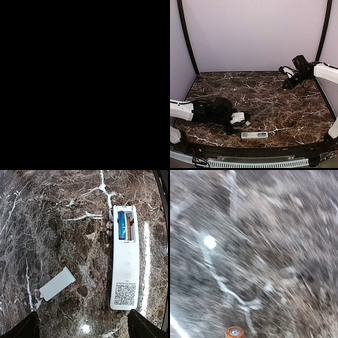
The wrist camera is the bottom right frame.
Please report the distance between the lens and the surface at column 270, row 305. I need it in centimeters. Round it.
About 23 centimeters

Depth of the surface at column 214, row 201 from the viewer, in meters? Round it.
About 0.28 meters

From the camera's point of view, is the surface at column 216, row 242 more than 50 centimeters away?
No

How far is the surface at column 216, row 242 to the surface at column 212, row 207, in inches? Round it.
About 3 inches

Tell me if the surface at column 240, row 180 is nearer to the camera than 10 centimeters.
No

